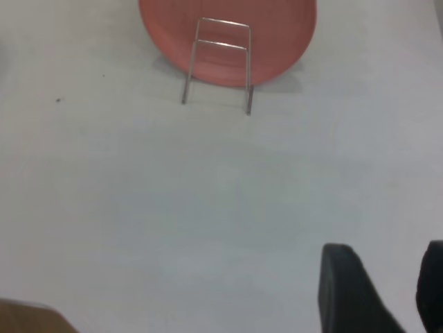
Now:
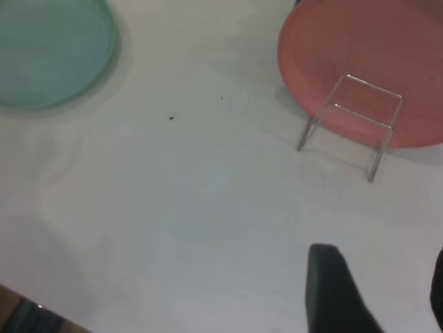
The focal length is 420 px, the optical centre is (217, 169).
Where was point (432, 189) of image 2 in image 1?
[298, 109]
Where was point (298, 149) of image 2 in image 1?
[183, 102]
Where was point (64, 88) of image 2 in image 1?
out of view
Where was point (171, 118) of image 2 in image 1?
[58, 100]
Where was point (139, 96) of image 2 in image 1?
[22, 88]
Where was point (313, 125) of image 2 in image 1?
[191, 82]
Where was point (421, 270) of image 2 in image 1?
[305, 170]
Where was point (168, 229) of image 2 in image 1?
[78, 193]
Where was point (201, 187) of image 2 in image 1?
[102, 151]
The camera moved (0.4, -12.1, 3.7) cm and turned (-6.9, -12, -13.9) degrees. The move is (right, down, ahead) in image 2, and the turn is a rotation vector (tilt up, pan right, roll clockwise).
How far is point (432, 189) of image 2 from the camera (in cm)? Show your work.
Same point in image 1: (298, 109)
Lens distortion: small
Corrected for the turn = (298, 109) rotated by (6.9, 12, 13.9) degrees = (417, 85)
Disparity in y = 85 - 189 = -104 px
Pixels from centre = 85 - 169 = -84 px
Depth = (focal length × move down - pixels from centre × move ahead) / disparity = (420 × (-12.1) - (-84) × 3.7) / (-104) = (-5082 - (-310.8)) / (-104) = -4771.2 / (-104) = 45.9 cm
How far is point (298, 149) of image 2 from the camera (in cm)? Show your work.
Same point in image 1: (183, 102)
Lens distortion: small
Corrected for the turn = (183, 102) rotated by (6.9, 12, 13.9) degrees = (295, 53)
Disparity in y = 53 - 149 = -96 px
Pixels from centre = 53 - 169 = -116 px
Depth = (focal length × move down - pixels from centre × move ahead) / disparity = (420 × (-12.1) - (-116) × 3.7) / (-96) = (-5082 - (-429.2)) / (-96) = -4652.8 / (-96) = 48.5 cm
